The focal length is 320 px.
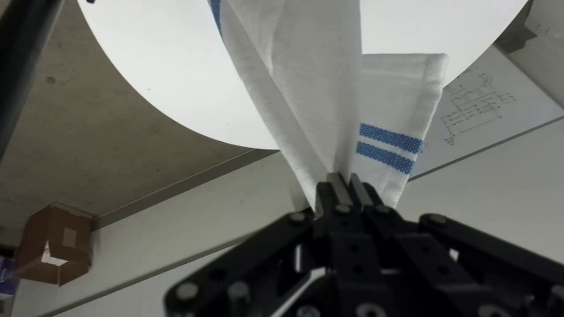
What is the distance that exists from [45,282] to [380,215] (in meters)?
2.782

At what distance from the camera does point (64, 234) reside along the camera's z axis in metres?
2.181

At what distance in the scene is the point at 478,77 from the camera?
5.930ft

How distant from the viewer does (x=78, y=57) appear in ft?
4.713

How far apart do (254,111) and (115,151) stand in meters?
1.473

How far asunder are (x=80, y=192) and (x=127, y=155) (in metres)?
0.497

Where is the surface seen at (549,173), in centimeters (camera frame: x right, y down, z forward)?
(120.0, 6.8, 145.3)

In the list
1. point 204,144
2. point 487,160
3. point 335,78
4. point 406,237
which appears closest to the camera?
point 406,237

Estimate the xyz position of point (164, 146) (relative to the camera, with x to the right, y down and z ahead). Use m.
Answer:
(-0.724, -0.075, 1.992)

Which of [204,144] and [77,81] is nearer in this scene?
[77,81]

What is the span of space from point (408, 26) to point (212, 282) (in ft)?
2.470

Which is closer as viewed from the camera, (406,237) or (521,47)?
(406,237)

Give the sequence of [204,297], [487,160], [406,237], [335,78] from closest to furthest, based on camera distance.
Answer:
[204,297]
[406,237]
[335,78]
[487,160]

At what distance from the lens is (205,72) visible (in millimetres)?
685

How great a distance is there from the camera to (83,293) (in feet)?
7.023

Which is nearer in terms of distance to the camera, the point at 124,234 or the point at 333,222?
the point at 333,222

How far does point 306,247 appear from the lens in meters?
0.121

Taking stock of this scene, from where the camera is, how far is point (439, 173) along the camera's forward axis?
1639 mm

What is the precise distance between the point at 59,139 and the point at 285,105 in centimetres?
200.4

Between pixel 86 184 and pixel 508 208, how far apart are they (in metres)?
2.390

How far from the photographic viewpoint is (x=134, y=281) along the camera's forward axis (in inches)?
80.06

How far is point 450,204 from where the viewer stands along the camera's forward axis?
1.558 meters

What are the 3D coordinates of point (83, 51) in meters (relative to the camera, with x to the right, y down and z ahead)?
(-0.873, -0.471, 1.423)
